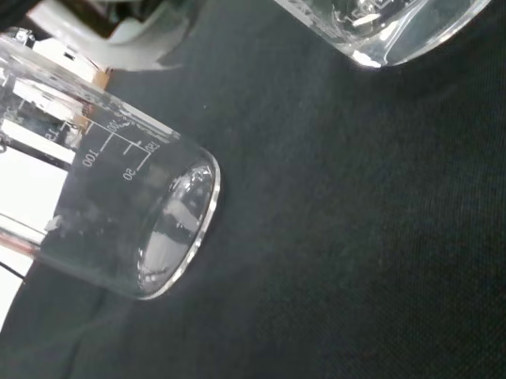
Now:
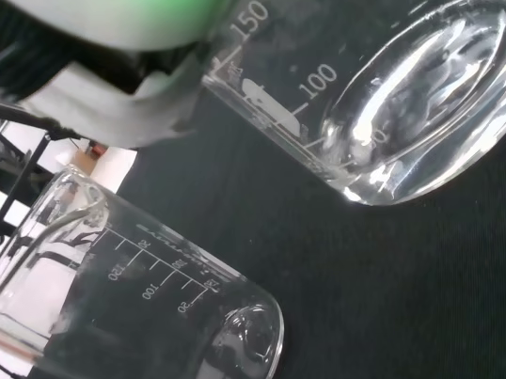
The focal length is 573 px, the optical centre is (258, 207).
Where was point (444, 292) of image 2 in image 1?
[359, 112]
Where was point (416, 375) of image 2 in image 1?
[324, 200]
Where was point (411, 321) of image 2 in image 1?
[327, 148]
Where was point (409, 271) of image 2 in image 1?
[332, 99]
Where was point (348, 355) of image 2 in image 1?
[270, 195]
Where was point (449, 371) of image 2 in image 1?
[353, 189]
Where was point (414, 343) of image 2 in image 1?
[327, 169]
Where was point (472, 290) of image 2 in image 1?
[385, 102]
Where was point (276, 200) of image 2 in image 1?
[229, 61]
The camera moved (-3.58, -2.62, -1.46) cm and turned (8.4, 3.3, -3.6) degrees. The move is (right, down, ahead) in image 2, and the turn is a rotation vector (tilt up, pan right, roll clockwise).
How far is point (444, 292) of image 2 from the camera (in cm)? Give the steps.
In image 1: (359, 112)
Lens distortion: small
Without the rotation = (359, 112) rotated by (-8.4, -3.3, 3.6) degrees = (327, 203)
Parallax in x = 327 - 444 = -117 px
Pixels from centre = 327 - 258 = 69 px
Depth = (focal length × move right - pixels from centre × move ahead) / parallax = (573 × (-3.58) - 69 × (-1.46)) / (-117) = (-2051.34 - (-100.74)) / (-117) = -1950.6 / (-117) = 16.7 cm
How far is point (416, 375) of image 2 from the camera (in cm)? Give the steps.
In image 1: (324, 200)
Lens distortion: small
Without the rotation = (324, 200) rotated by (-8.4, -3.3, 3.6) degrees = (289, 287)
Parallax in x = 289 - 416 = -127 px
Pixels from centre = 289 - 258 = 31 px
Depth = (focal length × move right - pixels from centre × move ahead) / parallax = (573 × (-3.58) - 31 × (-1.46)) / (-127) = (-2051.34 - (-45.26)) / (-127) = -2006.08 / (-127) = 15.8 cm
